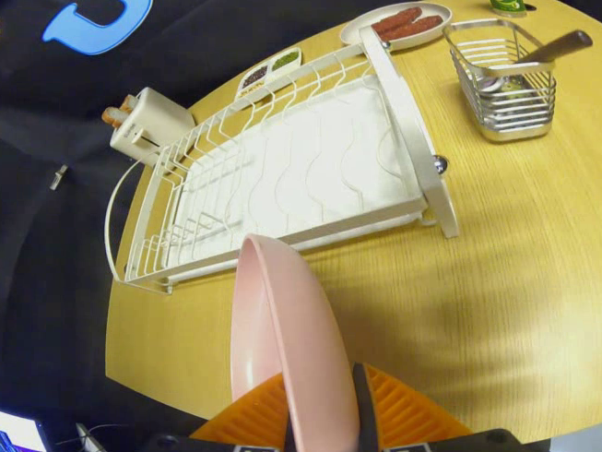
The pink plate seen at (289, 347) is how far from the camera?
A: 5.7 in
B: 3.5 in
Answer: B
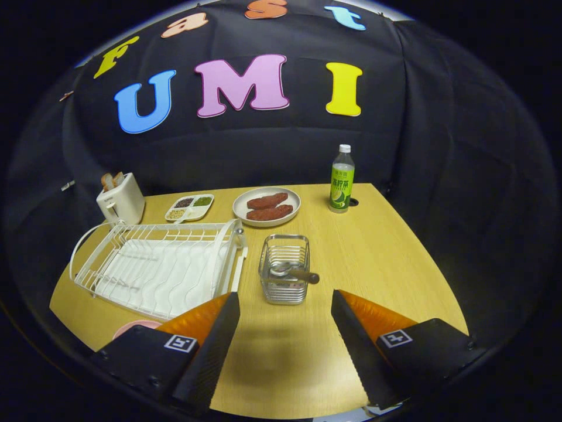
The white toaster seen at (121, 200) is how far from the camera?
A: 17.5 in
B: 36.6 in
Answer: A
